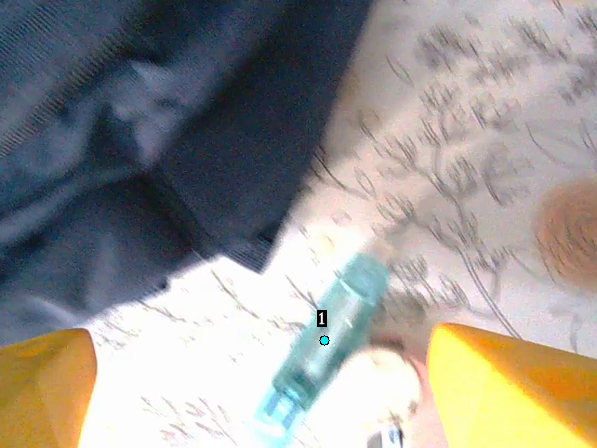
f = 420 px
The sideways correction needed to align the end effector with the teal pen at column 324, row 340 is 2.4 cm right.
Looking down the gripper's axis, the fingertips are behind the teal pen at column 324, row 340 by 4.9 cm.
